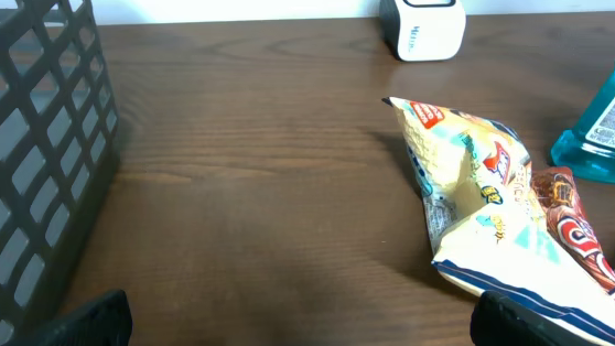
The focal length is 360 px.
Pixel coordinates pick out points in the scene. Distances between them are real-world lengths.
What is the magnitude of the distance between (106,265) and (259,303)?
0.370ft

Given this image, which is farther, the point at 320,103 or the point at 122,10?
the point at 122,10

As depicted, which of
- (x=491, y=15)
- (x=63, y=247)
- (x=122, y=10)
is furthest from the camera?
(x=491, y=15)

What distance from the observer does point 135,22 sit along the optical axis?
540mm

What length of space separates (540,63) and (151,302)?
21.71 inches

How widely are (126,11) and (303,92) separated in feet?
1.06

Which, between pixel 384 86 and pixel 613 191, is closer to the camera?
pixel 613 191

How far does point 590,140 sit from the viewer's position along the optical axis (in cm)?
30.9

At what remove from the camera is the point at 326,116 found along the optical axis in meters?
0.39

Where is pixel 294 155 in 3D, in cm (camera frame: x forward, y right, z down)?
(33.7, -1.2, -1.6)

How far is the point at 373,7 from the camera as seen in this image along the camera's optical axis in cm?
58.1

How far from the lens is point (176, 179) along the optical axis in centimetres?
30.8

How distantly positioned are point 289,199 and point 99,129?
5.99 inches

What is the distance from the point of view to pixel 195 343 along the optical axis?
0.692 feet

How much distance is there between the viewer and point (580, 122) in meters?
0.32

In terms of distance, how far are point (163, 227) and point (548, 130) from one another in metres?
0.39

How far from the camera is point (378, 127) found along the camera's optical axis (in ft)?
1.23

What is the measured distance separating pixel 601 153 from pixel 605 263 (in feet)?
0.39

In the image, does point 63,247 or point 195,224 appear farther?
point 195,224

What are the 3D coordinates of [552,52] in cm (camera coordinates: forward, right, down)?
(52.1, 35.1, -17.3)

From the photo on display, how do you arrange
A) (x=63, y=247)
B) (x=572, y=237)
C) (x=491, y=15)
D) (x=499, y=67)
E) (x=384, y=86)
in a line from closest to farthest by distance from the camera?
1. (x=63, y=247)
2. (x=572, y=237)
3. (x=384, y=86)
4. (x=499, y=67)
5. (x=491, y=15)

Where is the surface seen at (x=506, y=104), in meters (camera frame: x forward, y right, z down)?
(0.418, 0.229, -0.079)

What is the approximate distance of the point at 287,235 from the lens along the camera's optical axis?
27.1cm
